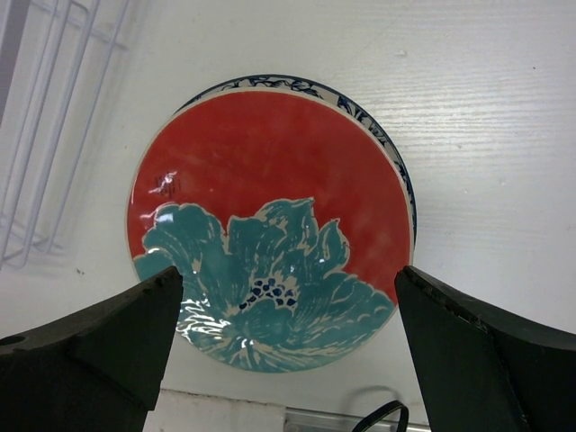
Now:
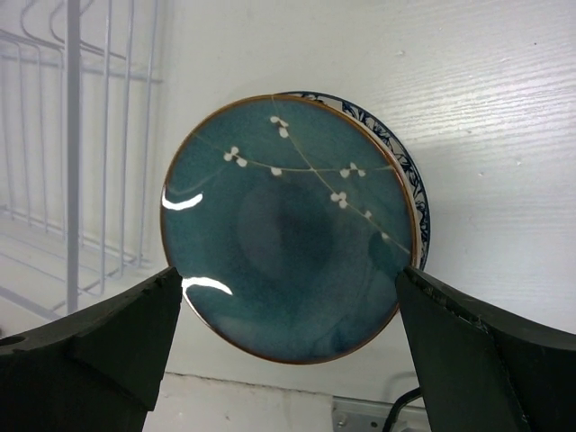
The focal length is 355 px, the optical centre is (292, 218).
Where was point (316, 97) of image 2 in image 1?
[310, 86]
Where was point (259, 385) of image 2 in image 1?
[204, 395]
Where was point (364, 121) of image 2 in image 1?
[360, 120]
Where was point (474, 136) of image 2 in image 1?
[464, 151]
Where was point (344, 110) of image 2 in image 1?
[339, 105]
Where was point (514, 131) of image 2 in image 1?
[502, 152]
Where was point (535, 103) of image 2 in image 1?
[525, 127]
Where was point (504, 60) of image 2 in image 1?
[503, 79]
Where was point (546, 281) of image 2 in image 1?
[511, 300]
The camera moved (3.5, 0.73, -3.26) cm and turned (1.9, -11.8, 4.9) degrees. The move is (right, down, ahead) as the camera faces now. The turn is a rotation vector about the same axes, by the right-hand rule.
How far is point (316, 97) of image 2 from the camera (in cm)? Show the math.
In image 1: (310, 86)
Lens distortion: small
Without the rotation = (310, 86) rotated by (-1.9, 11.8, -4.9) degrees = (373, 91)
Parallax in x = 373 − 316 = 57 px
Pixels from centre = 373 − 292 = 81 px
Depth = (focal length × move right − pixels from centre × move ahead) ÷ parallax = (355 × 3.5 − 81 × (-3.26)) ÷ 57 = (1242.5 − (-264.06)) ÷ 57 = 1506.56 ÷ 57 = 26.4 cm
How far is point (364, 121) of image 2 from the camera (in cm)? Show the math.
In image 1: (360, 120)
Lens distortion: small
Without the rotation = (360, 120) rotated by (-1.9, 11.8, -4.9) degrees = (430, 118)
Parallax in x = 430 − 364 = 66 px
Pixels from centre = 430 − 292 = 138 px
Depth = (focal length × move right − pixels from centre × move ahead) ÷ parallax = (355 × 3.5 − 138 × (-3.26)) ÷ 66 = (1242.5 − (-449.88)) ÷ 66 = 1692.38 ÷ 66 = 25.6 cm
